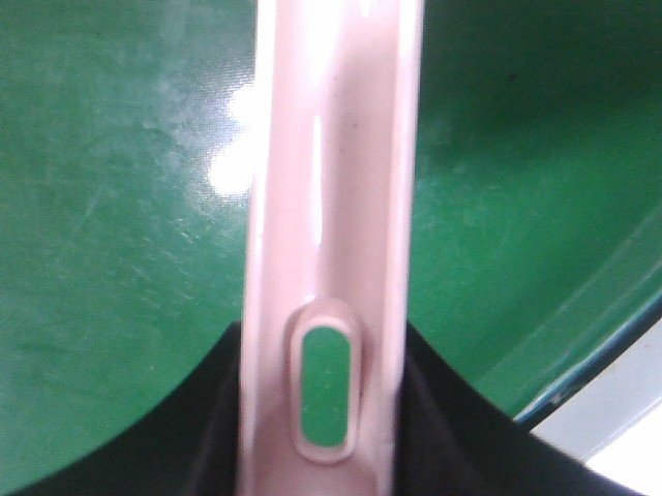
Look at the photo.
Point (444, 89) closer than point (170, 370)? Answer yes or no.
yes
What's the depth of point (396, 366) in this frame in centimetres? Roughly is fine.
9 centimeters
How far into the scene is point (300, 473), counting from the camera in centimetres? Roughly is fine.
10 centimeters
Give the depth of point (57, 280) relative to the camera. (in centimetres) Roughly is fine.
26 centimeters
